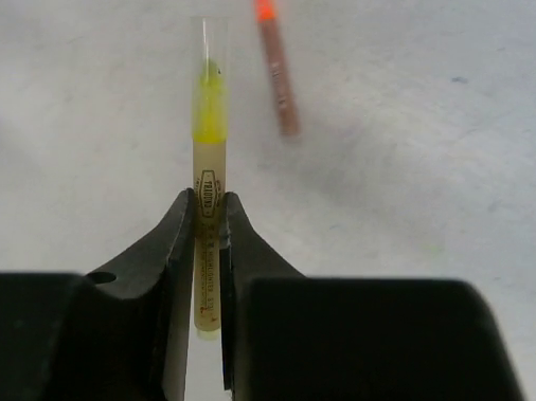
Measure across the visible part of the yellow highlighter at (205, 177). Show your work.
Actual size ≈ 1.0 cm
Edges: (194, 177), (225, 177)
Size in pixels = 225 − 194 = 31 px
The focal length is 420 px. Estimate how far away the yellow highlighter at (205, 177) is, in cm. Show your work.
Distance = focal length × actual size ÷ size in pixels = 420 × 1.0 ÷ 31 = 13.5 cm
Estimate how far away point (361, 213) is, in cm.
26.4
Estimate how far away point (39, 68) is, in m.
0.322
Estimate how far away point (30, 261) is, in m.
0.336
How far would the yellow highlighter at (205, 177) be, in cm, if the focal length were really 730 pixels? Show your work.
Distance = focal length × actual size ÷ size in pixels = 730 × 1.0 ÷ 31 = 23.5 cm
